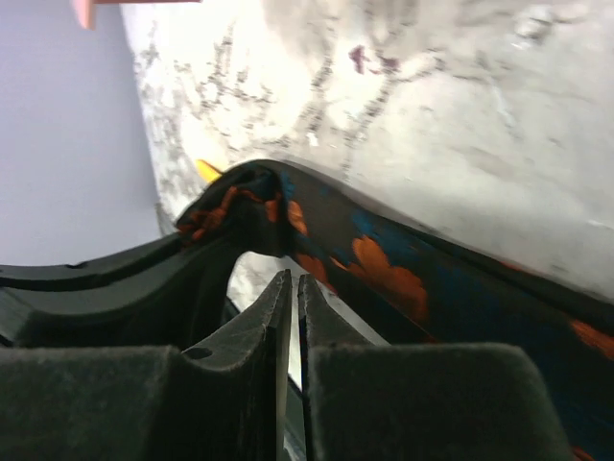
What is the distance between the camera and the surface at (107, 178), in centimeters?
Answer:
60.2
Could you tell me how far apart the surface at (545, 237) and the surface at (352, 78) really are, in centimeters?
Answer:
8.4
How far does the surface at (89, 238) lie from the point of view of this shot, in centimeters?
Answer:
62.0
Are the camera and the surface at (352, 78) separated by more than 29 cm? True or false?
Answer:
false
